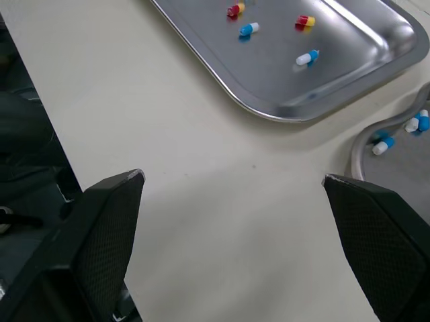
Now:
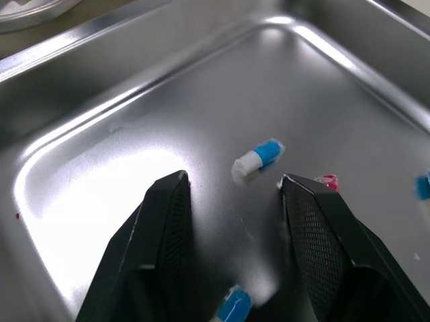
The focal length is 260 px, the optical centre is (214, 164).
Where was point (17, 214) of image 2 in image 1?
out of view
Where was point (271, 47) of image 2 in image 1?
out of view
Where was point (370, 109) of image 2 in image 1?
out of view
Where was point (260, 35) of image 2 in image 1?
out of view
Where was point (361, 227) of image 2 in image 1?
on the gripper
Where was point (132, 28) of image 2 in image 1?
out of view
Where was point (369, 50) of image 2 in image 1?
out of view
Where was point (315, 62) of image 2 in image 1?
out of view
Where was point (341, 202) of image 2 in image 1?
on the gripper
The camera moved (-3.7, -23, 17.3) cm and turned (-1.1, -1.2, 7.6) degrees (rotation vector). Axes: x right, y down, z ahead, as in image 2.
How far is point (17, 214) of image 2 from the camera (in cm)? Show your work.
Match in image 1: out of view, so can't triangulate
Depth by eye ≈ 9.6 cm
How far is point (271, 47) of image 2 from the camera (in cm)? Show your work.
Match in image 1: out of view, so can't triangulate
Depth by eye ≈ 13.8 cm
